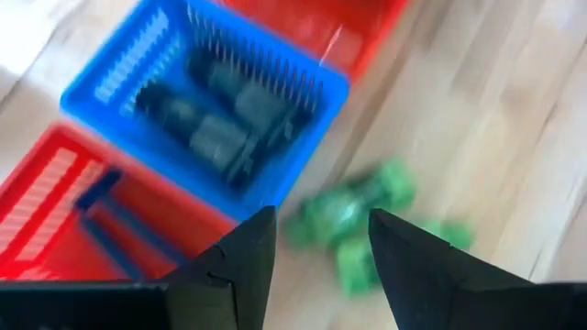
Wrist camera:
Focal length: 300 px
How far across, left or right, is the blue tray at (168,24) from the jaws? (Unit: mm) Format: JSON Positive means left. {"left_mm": 106}
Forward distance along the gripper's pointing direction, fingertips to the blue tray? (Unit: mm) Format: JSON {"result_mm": 147}
